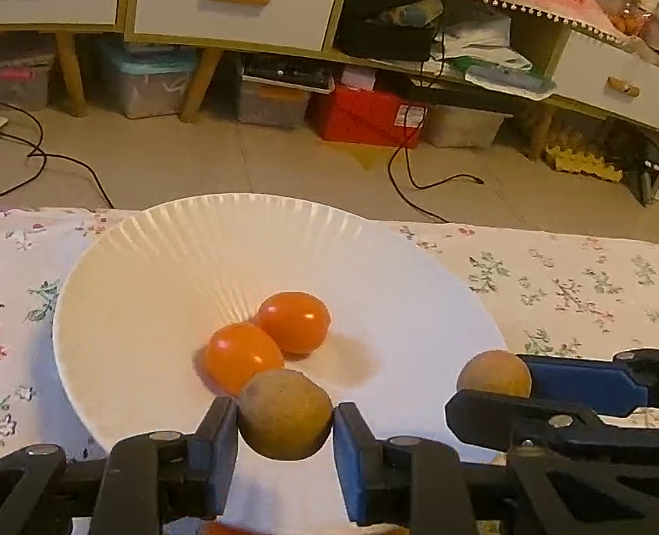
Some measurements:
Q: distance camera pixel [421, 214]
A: 105 centimeters.
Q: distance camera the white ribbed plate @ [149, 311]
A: 26 centimeters.
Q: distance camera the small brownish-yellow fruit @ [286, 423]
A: 15 centimeters.
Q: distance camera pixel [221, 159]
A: 102 centimeters.
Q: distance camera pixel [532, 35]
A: 117 centimeters.
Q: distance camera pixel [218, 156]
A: 103 centimeters.
